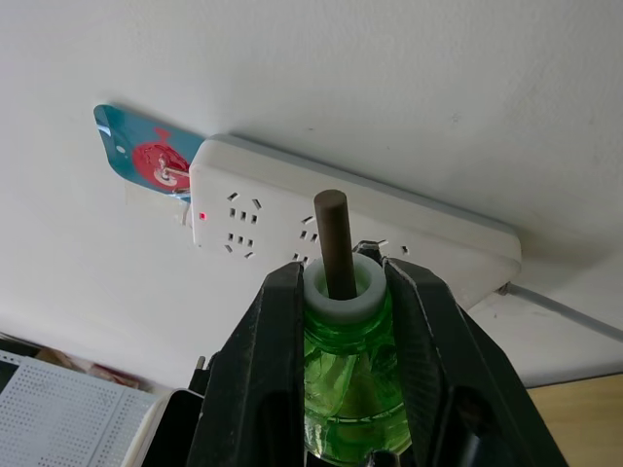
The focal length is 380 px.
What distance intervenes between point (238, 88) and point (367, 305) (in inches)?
5.22

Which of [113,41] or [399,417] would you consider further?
[113,41]

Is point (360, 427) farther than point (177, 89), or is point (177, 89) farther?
point (177, 89)

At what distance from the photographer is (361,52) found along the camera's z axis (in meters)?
0.145

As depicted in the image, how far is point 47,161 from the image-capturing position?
0.266m

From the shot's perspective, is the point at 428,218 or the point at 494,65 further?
the point at 428,218

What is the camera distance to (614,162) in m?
0.150

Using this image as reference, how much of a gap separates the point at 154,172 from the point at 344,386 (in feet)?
0.643

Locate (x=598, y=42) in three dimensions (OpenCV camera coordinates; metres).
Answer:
(0.094, -0.063, 0.120)

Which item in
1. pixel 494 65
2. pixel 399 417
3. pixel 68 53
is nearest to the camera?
pixel 399 417

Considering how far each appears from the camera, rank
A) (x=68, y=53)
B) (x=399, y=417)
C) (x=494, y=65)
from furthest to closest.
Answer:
1. (x=68, y=53)
2. (x=494, y=65)
3. (x=399, y=417)

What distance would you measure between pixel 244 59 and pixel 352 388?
5.45 inches

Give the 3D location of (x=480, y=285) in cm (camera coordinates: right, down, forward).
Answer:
(9.2, 2.7, 20.4)

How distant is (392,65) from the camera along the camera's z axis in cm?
14.6

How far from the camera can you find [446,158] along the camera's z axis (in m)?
0.173

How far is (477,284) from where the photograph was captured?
20.3 cm

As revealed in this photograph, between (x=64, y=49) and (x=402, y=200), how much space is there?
18.2 centimetres

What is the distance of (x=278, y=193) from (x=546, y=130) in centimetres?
11.9

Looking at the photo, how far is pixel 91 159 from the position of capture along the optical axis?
24.8cm

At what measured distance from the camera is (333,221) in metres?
0.079

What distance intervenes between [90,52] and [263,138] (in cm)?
9.1

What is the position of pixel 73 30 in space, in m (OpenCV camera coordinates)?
(-0.108, -0.095, 0.172)

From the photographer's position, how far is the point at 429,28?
13.1 cm
